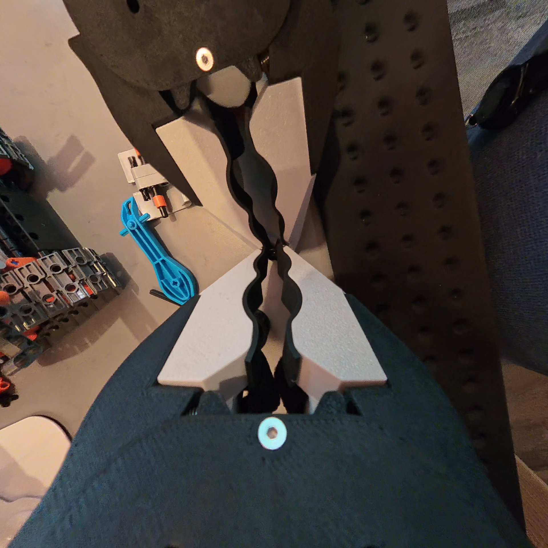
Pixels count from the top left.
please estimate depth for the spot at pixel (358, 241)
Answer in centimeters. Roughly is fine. 16 centimeters
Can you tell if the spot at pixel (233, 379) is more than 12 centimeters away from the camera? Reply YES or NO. NO
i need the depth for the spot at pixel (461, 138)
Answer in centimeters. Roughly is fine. 14 centimeters
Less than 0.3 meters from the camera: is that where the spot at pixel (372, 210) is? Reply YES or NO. YES
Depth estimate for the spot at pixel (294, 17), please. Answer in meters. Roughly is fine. 0.08 meters
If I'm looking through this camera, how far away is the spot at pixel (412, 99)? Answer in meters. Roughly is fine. 0.14 meters
